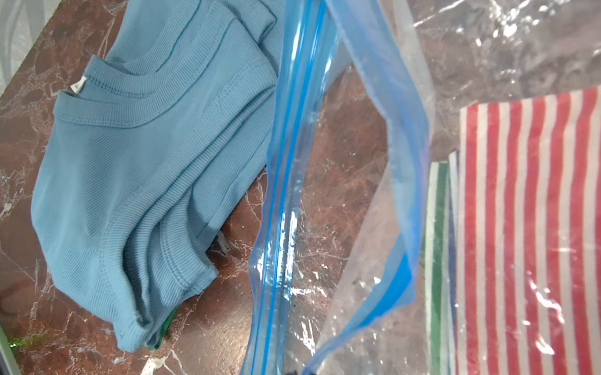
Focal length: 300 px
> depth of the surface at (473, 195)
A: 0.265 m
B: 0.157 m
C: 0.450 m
B
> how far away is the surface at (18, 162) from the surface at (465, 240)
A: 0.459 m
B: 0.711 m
A
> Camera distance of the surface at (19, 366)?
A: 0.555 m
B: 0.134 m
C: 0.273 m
C
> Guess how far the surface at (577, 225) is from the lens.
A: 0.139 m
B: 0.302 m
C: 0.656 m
A
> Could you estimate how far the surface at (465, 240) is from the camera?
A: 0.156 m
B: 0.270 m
A
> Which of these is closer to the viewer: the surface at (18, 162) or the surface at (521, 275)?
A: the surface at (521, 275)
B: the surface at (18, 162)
A
